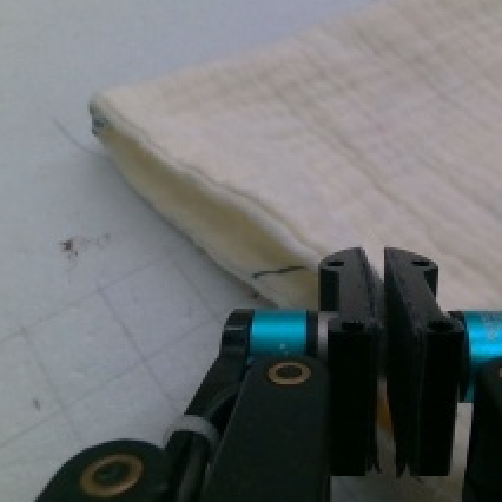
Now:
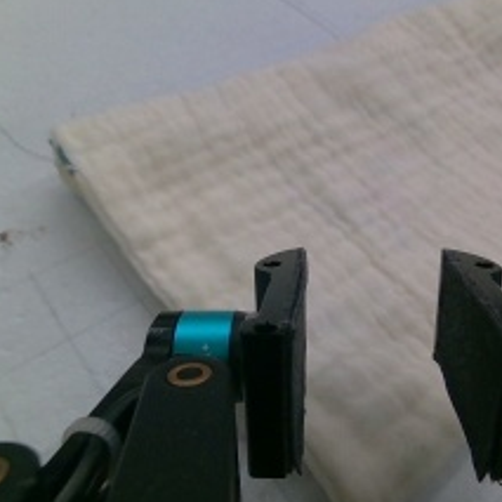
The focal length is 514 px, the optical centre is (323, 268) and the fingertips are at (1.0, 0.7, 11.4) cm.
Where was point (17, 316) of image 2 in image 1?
[88, 335]
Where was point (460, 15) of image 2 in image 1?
out of view
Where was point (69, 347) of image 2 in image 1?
[144, 369]
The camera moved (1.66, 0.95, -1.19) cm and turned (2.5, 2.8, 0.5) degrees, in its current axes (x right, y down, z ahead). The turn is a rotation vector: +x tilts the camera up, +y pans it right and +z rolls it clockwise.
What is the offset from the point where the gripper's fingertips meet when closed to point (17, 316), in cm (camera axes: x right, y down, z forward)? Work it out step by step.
Match in image 1: (88, 335)
Lens distortion: small
Corrected for the turn = (88, 335) rotated by (-2.5, -2.8, -0.5) degrees = (56, 362)
Parallax in y = 362 - 316 = 46 px
Pixels from centre = 362 - 268 = 94 px
Depth = (focal length · move down - pixels from centre · move ahead) / parallax = (514 · 0.95 - 94 · (-1.19)) / 46 = (488.3 - (-111.86)) / 46 = 600.16 / 46 = 13.0 cm
Right of the camera = (x - centre x) · depth / focal length = (17 - 323) · 13.0 / 514 = -7.7 cm
Down from the camera = (y - centre y) · depth / focal length = (316 - 268) · 13.0 / 514 = 1.2 cm
From the fingertips = (right, down, depth) - fingertips = (-7.7, 1.2, 13.0) - (1.0, 0.7, 11.4) = (-8.7, 0.5, 1.6) cm
Between the fingers? no
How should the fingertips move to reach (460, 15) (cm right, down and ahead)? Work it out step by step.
Match in image 1: out of view, so can't triangulate
Depth ≈ 22.4 cm
Right of the camera ≈ 6.0 cm
Down from the camera ≈ -11.2 cm
From the fingertips = (right, down, depth) - fingertips = (6.0, -11.2, 22.4) - (1.0, 0.7, 11.4) = (5.0, -11.9, 11.0) cm
Between the fingers? no
